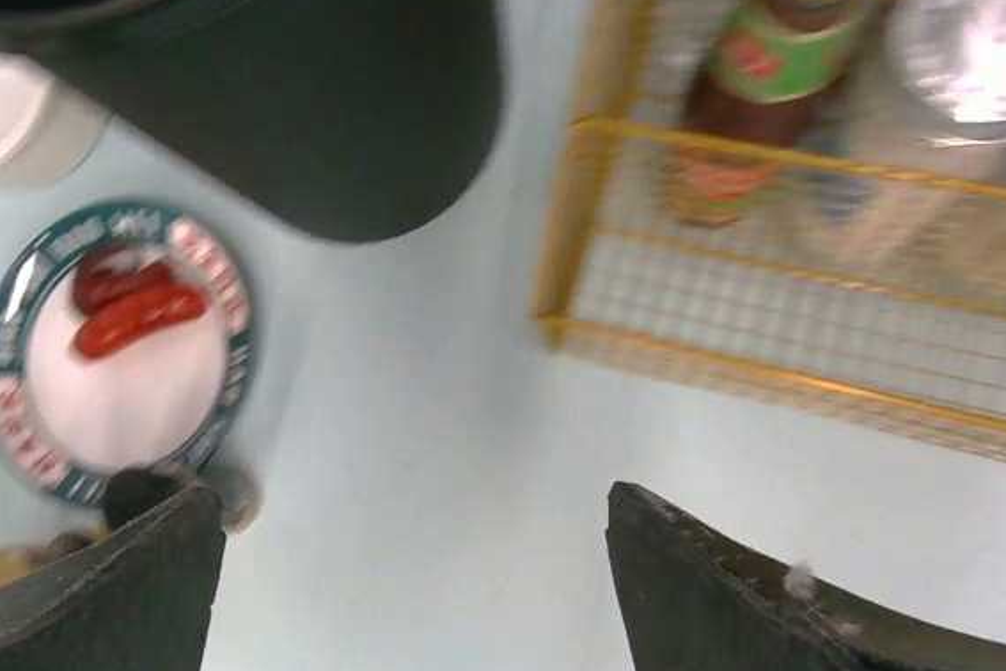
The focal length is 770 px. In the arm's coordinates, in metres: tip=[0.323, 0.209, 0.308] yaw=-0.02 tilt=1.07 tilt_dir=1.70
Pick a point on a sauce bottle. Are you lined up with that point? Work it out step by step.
Sauce bottle: at (760, 87)
Going straight down, the gripper lands at: (549, 523)
Offset right in the image: about 0.092 m
Offset up in the image: about 0.145 m
Image right, in the arm's axes = (cos(yaw), sin(yaw)) = (cos(-0.02), sin(-0.02)) = (1.000, -0.020)
Image up, in the arm's axes = (-sin(yaw), cos(yaw)) = (0.020, 1.000)
Move = offset right * image right + offset up * image up = 0.092 * (1.000, -0.020) + 0.145 * (0.020, 1.000) = (0.095, 0.143) m
Target = tip + move = (0.323, 0.209) + (0.095, 0.143) = (0.418, 0.352) m
Length of the move = sqrt(0.095^2 + 0.143^2) = 0.172 m
Lined up (within 0.02 m)? 0.172 >= 0.02, so no
